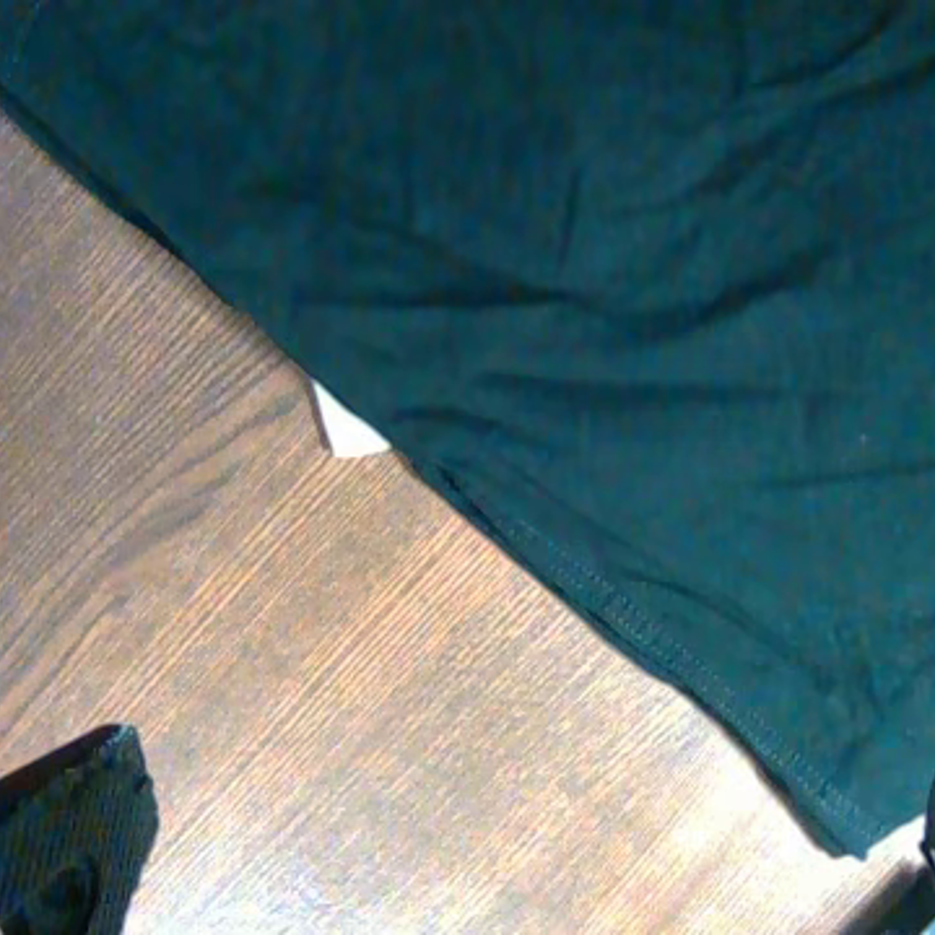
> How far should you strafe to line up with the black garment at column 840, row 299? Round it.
right: 11 cm
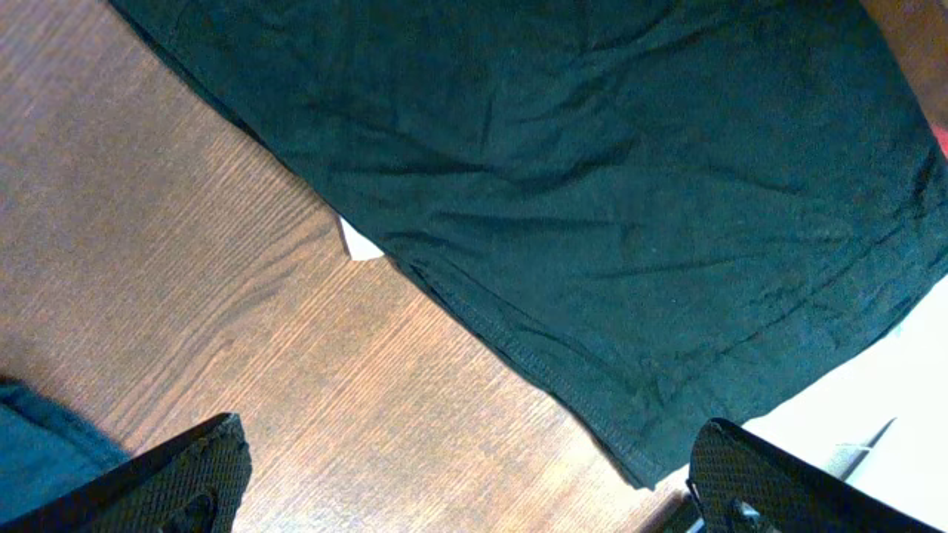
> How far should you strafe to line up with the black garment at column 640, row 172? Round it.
right: 11 cm
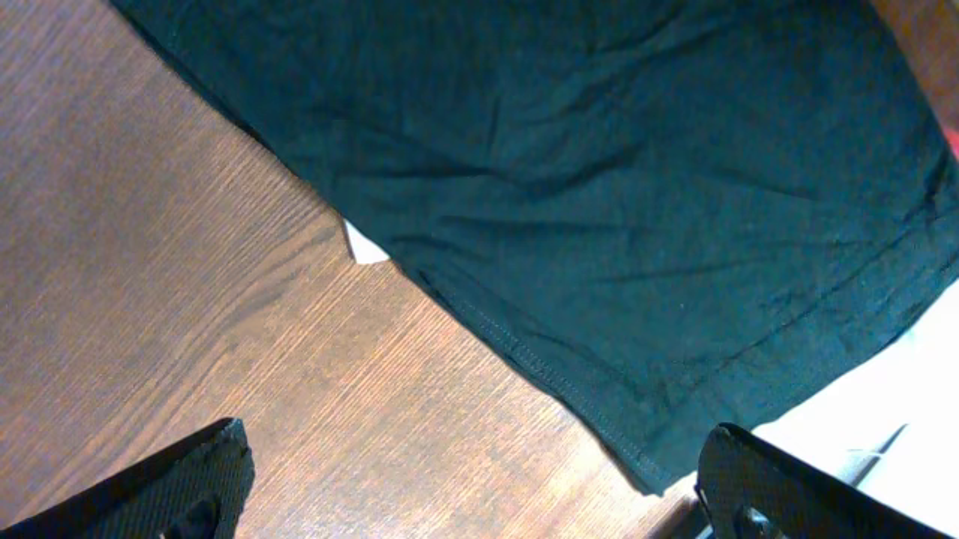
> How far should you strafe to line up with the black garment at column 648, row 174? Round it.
right: 11 cm
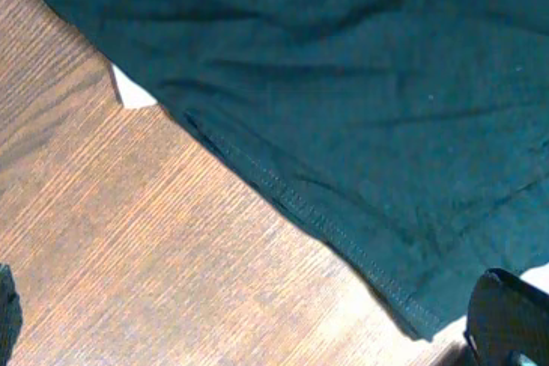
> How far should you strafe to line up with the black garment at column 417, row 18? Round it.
right: 11 cm
